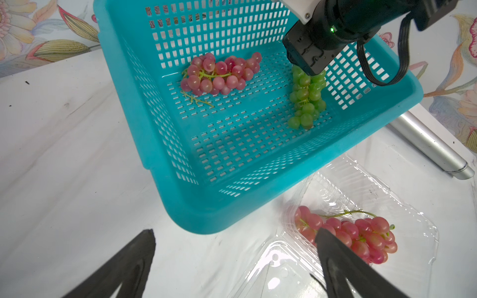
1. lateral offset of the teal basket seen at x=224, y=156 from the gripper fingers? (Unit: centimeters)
left: 1.8 centimetres
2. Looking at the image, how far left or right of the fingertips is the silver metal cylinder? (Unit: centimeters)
right: 31.4 centimetres
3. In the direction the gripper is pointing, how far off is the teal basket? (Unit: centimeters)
14.9 centimetres
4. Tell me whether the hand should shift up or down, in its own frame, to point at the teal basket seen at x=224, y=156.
down
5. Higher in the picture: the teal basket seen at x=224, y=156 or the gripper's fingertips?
the teal basket seen at x=224, y=156
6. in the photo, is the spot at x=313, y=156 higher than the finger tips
yes
